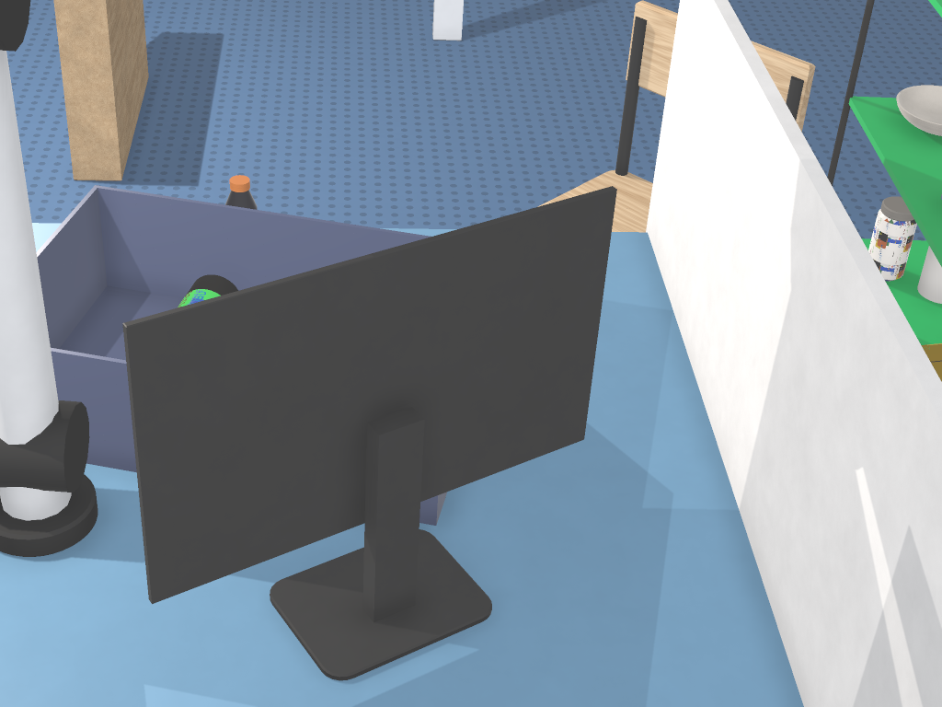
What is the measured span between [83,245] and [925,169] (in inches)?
47.46

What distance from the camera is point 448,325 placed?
59.38 inches

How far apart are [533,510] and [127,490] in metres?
0.509

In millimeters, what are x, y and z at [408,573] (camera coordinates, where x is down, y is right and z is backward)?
(248, -70, -1641)

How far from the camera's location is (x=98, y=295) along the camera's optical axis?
2.170 meters

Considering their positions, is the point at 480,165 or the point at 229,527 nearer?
the point at 229,527

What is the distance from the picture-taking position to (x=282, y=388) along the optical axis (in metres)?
1.424

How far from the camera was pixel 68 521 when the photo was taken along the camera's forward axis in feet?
5.648

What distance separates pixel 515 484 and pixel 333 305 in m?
0.554

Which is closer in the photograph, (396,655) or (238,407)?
(238,407)

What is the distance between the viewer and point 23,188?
4.890 feet

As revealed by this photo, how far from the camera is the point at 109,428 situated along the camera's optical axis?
1821mm

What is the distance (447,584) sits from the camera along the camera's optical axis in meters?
1.709

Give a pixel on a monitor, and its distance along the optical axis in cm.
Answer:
(364, 419), 151.1 cm

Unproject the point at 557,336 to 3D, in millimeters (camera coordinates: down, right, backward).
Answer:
(-19, 96, -1614)

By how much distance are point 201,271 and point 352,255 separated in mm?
239

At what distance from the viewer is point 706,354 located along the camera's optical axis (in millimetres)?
2032

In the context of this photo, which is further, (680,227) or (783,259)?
(680,227)
